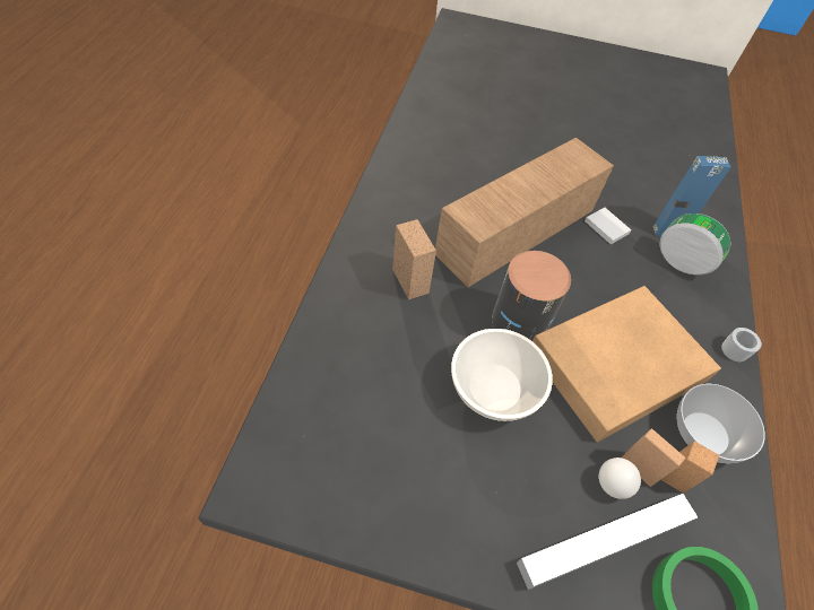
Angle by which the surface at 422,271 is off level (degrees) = 90
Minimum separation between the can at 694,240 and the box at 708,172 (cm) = 1.3
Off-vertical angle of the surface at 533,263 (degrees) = 90
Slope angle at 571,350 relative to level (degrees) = 0
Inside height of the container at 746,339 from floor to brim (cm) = 2.3
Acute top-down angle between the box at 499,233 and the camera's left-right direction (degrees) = 38
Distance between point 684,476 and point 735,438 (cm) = 10.8
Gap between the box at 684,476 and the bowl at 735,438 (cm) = 1.3
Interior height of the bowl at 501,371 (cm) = 3.9
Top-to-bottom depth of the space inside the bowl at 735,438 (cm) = 3.8
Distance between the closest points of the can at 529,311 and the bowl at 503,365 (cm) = 1.1
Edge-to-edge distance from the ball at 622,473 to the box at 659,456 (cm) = 0.9
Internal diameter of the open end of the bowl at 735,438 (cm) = 9.1
